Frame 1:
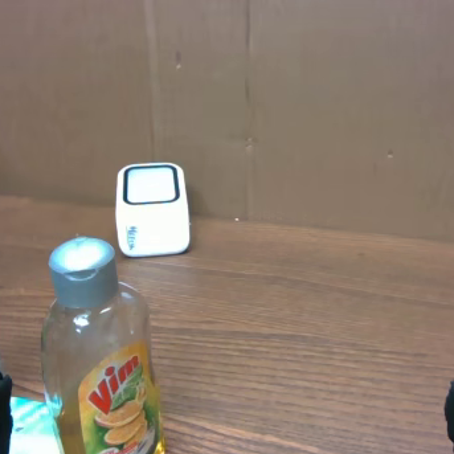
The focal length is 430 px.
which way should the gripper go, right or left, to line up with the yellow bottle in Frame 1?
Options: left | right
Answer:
left
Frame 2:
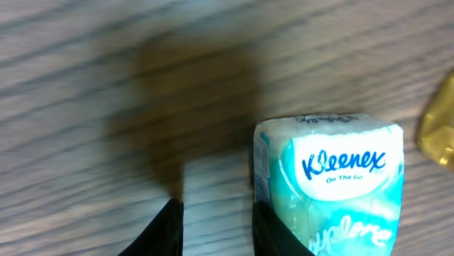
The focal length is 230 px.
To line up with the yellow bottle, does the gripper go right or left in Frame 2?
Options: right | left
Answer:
right
